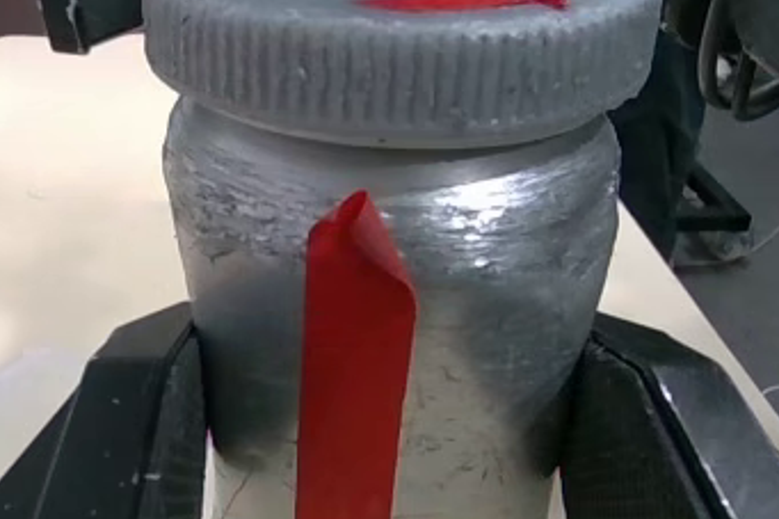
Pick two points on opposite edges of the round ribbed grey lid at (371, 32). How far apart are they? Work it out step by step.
Physical span ~ 4.2 cm
Opposite edges: (147, 32), (654, 32)
Apparent span = 654 - 147 = 507 px
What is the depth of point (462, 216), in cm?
7.2
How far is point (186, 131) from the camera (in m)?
0.081
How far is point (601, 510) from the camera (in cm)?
8.2
